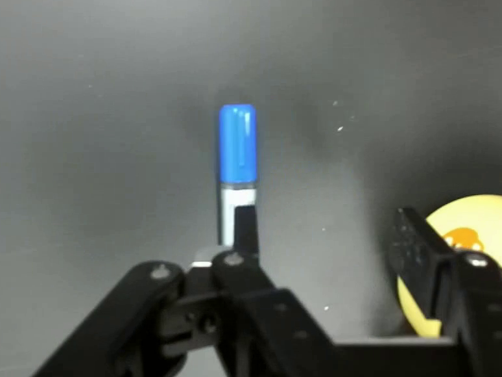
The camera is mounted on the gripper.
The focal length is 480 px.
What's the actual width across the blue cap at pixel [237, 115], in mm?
18 millimeters.
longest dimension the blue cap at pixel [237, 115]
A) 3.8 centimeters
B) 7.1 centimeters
A) 3.8 centimeters
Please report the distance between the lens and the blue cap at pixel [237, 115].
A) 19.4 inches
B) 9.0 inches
B) 9.0 inches
